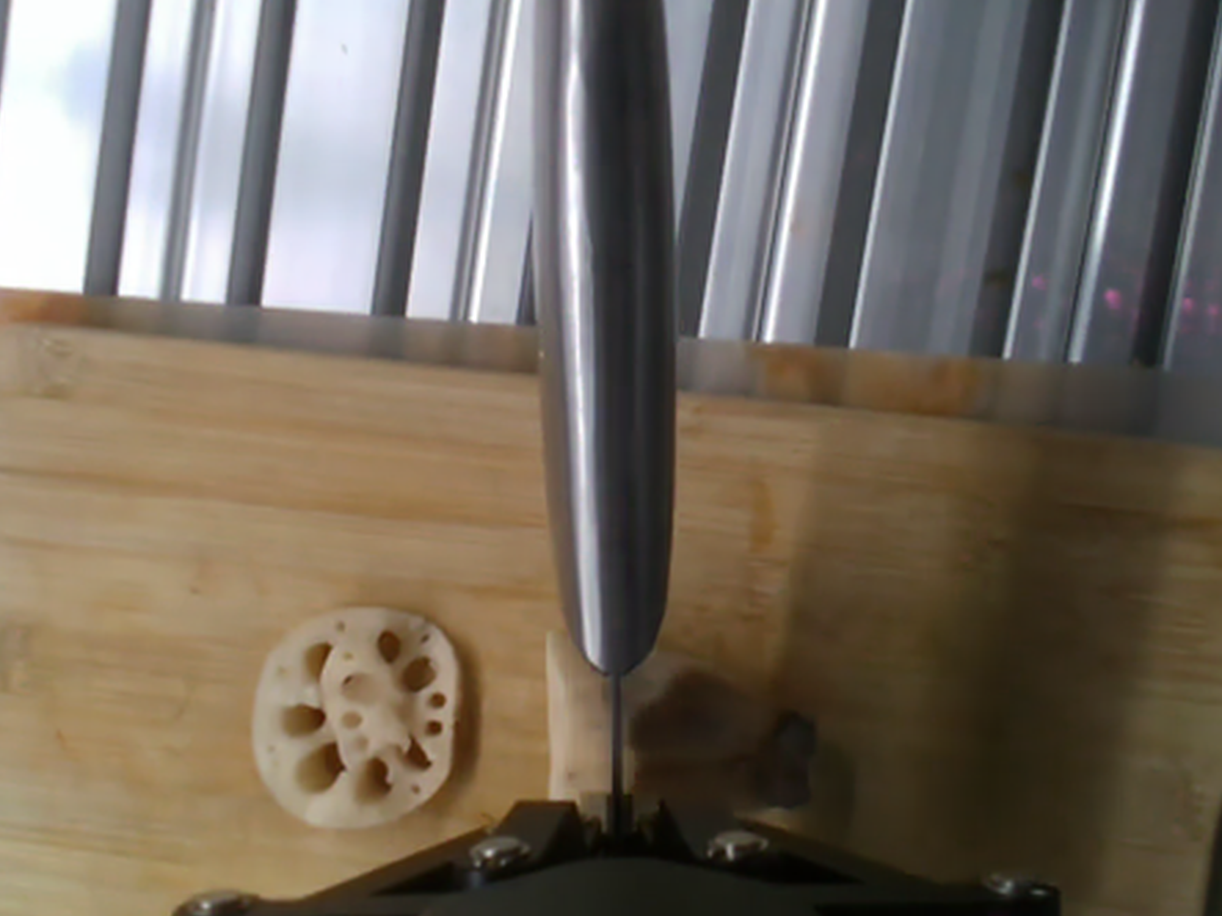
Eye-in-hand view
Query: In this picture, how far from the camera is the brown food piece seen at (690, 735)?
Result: 315 millimetres
